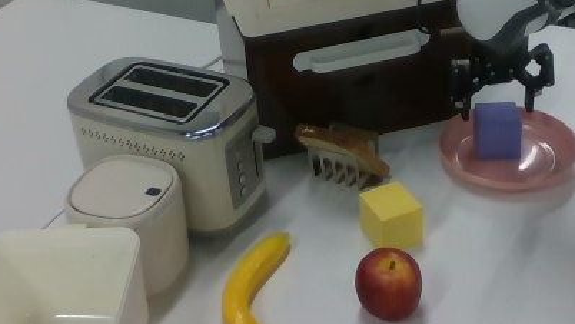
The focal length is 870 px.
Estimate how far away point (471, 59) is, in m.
1.208
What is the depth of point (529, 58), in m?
1.196
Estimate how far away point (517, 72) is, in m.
1.196
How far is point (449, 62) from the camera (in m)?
1.209
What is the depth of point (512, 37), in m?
0.976
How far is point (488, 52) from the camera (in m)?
1.160
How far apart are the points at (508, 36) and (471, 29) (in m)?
0.047
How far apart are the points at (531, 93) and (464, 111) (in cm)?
9.6
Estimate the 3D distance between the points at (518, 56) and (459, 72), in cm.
8.2
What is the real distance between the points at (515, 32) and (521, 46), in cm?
19.6
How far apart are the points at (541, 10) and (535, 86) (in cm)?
32.4
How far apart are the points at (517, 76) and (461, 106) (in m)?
0.090
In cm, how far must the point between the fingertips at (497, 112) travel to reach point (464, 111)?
5.3
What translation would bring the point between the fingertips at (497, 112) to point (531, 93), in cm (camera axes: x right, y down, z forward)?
4.0, -2.7, -3.2
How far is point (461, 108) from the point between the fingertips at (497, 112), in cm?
5.9
